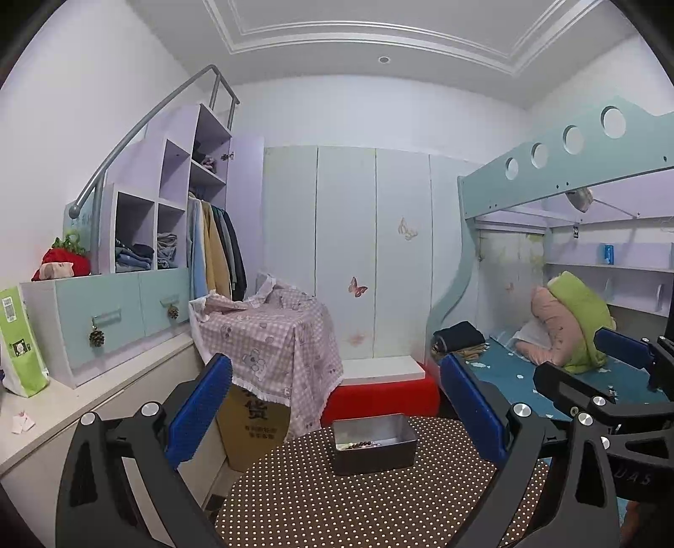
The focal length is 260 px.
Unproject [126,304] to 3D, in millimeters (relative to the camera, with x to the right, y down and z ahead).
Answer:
(-704, 74, 652)

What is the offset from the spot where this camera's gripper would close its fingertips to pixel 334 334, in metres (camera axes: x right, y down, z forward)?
(-0.022, 0.287, 1.483)

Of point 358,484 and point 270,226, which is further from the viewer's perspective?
point 270,226

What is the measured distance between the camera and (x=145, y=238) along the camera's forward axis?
82.3cm

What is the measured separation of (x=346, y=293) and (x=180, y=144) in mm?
1331

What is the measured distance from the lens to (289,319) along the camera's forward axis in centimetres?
105.4

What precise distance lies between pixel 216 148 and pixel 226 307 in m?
1.167

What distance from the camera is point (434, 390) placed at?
142.6 centimetres

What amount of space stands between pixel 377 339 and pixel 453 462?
1396 millimetres

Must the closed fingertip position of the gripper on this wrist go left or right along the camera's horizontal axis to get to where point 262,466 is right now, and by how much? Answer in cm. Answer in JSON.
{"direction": "left", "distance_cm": 14.0}

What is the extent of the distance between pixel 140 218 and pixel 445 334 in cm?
180.0

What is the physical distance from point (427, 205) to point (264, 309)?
4.155 ft

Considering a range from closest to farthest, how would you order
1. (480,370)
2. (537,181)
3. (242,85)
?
1. (537,181)
2. (480,370)
3. (242,85)

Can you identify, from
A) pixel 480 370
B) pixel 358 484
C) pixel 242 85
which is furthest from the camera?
pixel 242 85

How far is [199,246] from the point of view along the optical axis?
110.6 cm

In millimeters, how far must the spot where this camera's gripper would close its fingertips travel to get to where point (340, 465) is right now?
361

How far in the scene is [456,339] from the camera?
1.517m

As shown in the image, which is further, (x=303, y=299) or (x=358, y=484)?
(x=303, y=299)

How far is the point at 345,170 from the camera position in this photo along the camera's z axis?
5.443ft

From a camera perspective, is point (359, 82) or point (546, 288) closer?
point (546, 288)

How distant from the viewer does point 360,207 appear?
5.519ft

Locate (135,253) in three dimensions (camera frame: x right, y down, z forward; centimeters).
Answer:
(-73.0, -10.4, 72.4)

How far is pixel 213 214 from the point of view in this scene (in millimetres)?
1273

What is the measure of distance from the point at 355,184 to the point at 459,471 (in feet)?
5.471

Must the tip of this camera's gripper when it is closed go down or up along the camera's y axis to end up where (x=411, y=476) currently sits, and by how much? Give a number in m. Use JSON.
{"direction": "down", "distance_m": 0.304}

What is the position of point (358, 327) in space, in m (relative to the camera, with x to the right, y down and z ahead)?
(0.136, 0.305, 1.747)

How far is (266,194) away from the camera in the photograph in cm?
165.0
